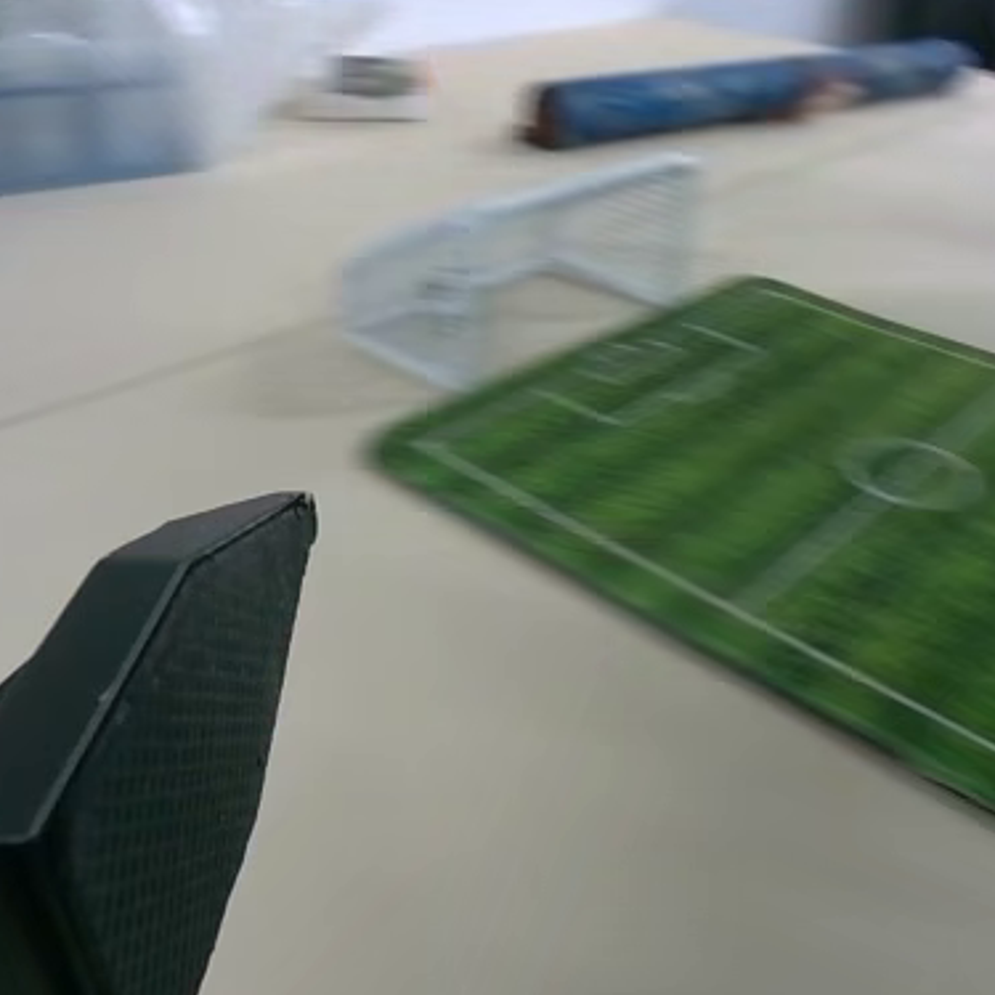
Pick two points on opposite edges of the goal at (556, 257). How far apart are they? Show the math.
Real span ≈ 13.4 cm
Endpoints: (354, 342), (697, 200)
Span in the image = √((697 - 354)² + (342 - 200)²) = 371 px
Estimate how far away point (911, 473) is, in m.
0.288
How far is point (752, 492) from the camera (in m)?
0.276
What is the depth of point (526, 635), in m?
0.228
